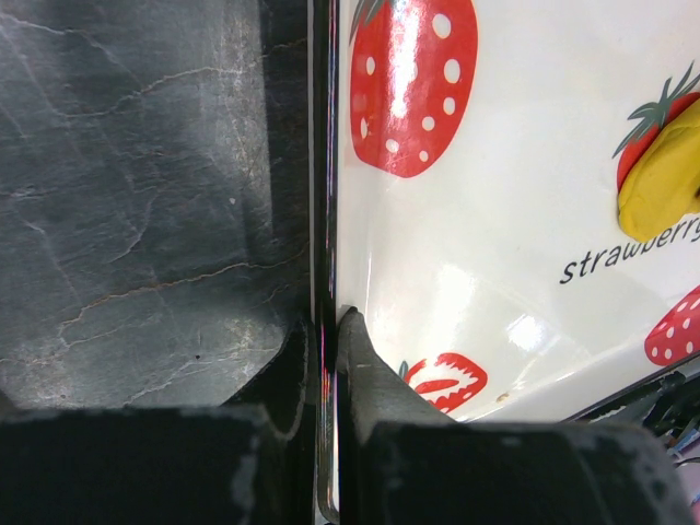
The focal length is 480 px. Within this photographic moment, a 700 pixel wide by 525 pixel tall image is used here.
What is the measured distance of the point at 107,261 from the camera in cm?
11.0

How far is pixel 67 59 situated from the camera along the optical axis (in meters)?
0.086

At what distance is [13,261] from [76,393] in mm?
43

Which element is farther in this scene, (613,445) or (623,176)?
(623,176)

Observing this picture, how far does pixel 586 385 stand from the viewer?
284mm

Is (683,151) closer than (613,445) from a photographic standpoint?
No

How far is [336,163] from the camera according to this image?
11.7cm

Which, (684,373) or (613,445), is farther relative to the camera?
(684,373)

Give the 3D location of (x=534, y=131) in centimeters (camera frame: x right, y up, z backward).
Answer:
(5.9, 4.2, -15.2)

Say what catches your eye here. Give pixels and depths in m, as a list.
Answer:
- strawberry tray (478, 263): 0.173 m
- yellow dough (680, 164): 0.190 m
- grey marbled table (83, 186): 0.099 m

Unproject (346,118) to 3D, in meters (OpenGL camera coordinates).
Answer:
(-0.001, 0.035, -0.117)

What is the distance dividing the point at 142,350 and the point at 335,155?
0.243 ft

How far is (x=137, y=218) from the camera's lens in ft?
0.354

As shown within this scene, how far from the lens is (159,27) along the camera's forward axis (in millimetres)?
90

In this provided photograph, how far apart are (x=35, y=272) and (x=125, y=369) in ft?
0.124

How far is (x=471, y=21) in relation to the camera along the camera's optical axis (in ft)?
0.393

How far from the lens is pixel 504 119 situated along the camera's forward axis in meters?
0.143

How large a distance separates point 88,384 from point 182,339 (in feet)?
0.088
